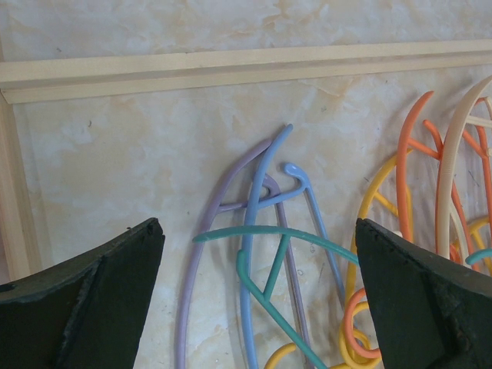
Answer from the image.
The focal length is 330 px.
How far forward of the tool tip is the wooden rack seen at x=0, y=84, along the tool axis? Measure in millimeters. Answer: 97
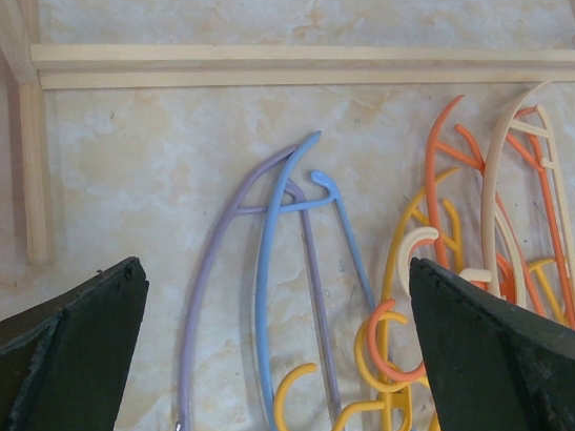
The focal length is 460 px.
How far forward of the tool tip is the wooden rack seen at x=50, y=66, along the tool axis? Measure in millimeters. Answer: 193
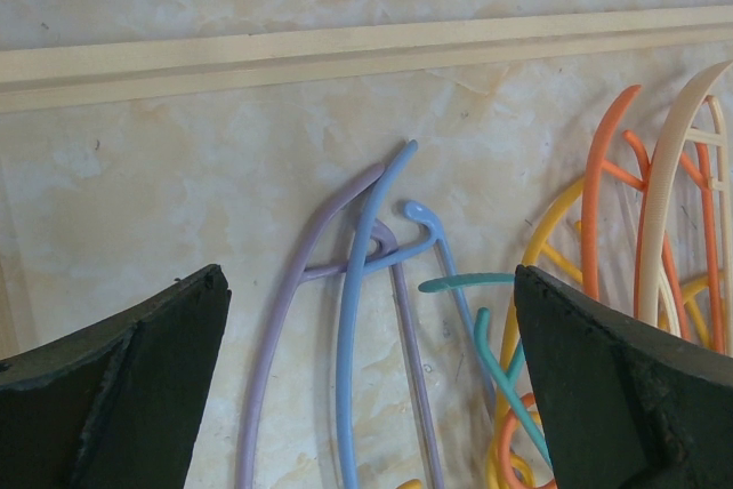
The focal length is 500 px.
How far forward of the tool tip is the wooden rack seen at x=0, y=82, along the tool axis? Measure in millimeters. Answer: 80
